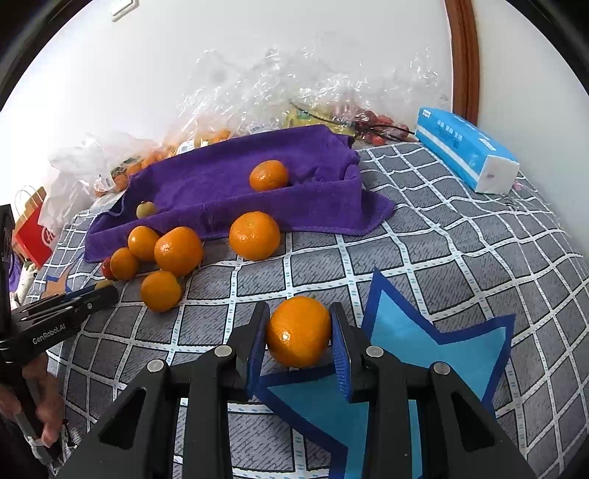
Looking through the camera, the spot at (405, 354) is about 10.8 centimetres away.
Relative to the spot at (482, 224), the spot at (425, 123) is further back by 10.7 centimetres.
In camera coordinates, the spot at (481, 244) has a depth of 14.3 centimetres.
